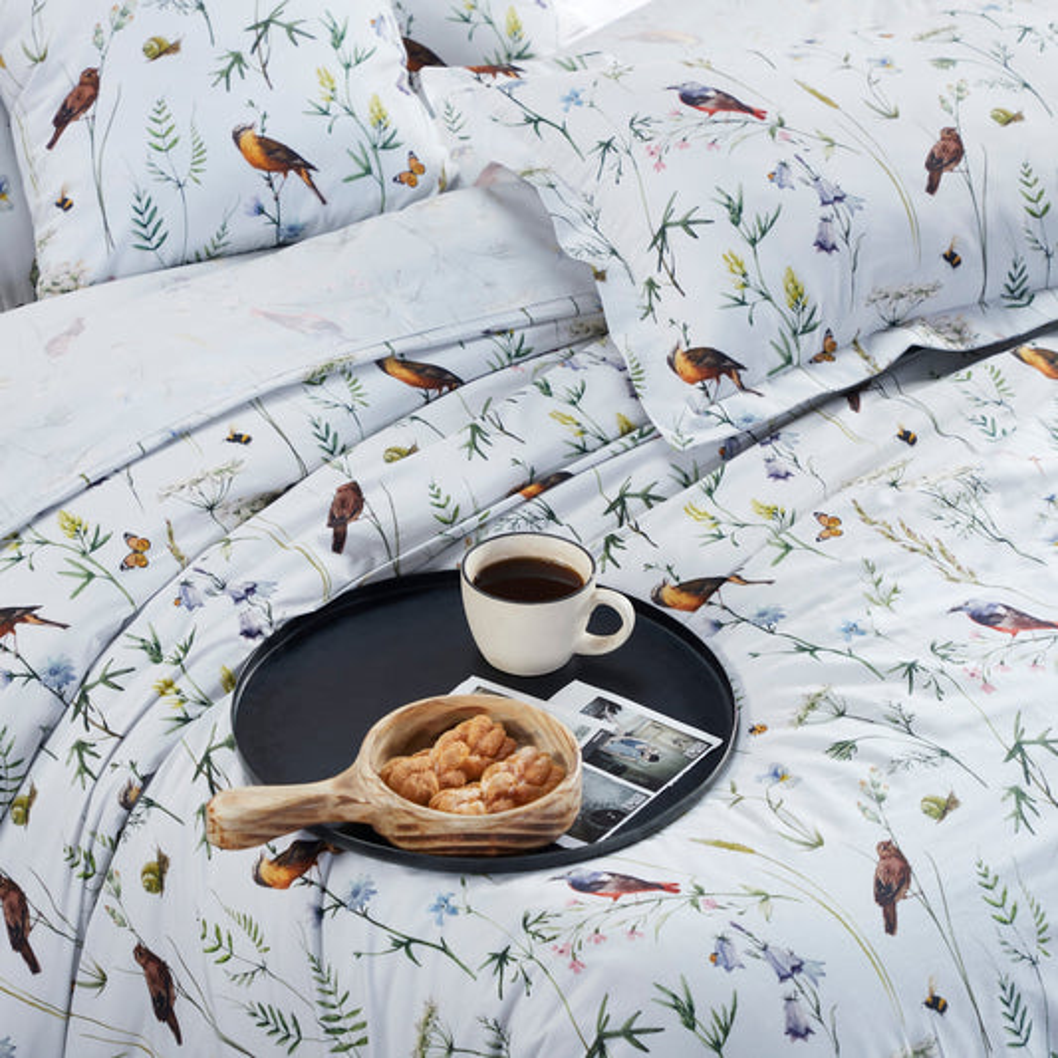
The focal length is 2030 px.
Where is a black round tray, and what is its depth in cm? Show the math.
Location: (435, 656)
Edge pixels: (237, 687), (737, 711)
Span in the image = √((737 - 237)² + (711 - 687)²) = 501 px
Real span ≈ 37.4 cm
Depth = focal length · real span / span in the image = 2030 · 37.4 / 501 = 151.5 cm
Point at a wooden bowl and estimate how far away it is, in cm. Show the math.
Location: (397, 810)
Edge pixels: (207, 814), (580, 767)
Span in the image = √((580 - 207)² + (814 - 767)²) = 376 px
Real span ≈ 24.3 cm
Depth = focal length · real span / span in the image = 2030 · 24.3 / 376 = 131.2 cm
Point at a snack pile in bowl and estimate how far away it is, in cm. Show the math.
Location: (473, 771)
Edge pixels: (380, 775), (564, 769)
Span in the image = √((564 - 380)² + (775 - 769)²) = 184 px
Real span ≈ 12.2 cm
Depth = focal length · real span / span in the image = 2030 · 12.2 / 184 = 134.6 cm
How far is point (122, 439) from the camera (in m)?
1.725
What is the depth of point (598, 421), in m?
1.846
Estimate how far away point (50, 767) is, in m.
1.529
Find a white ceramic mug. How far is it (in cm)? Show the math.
Location: (538, 620)
Edge pixels: (461, 584), (630, 634)
Span in the image = √((630 - 461)² + (634 - 584)²) = 176 px
Real span ≈ 12.8 cm
Depth = focal length · real span / span in the image = 2030 · 12.8 / 176 = 147.6 cm
